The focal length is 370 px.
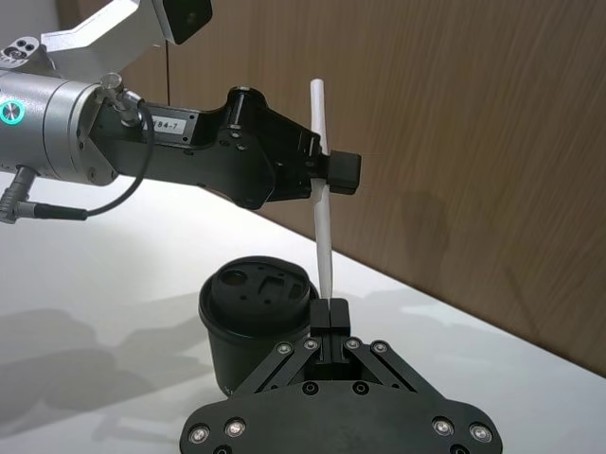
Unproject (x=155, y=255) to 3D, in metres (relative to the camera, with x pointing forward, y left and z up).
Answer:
(0.475, 0.191, -0.037)

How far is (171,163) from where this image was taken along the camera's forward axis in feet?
0.712

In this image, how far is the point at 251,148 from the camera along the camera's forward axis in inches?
7.93

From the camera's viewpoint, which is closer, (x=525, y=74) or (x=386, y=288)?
(x=525, y=74)

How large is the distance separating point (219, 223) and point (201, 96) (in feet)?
0.691

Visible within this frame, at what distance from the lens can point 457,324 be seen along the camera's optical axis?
0.428 meters

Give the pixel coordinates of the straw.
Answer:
(324, 245)

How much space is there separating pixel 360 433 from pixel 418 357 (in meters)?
0.302

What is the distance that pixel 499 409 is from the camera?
333 mm

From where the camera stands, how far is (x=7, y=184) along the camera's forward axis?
60.4 centimetres

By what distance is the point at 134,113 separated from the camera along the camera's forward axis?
20.4 centimetres

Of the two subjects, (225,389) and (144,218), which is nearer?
(225,389)

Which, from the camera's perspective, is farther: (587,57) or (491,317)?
(491,317)

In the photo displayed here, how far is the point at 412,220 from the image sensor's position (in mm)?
453

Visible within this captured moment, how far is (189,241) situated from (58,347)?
0.689 feet

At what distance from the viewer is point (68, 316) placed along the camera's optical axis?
0.369m

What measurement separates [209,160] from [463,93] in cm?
28.5

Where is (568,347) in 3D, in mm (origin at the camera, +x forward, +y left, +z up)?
(396, -284, -130)
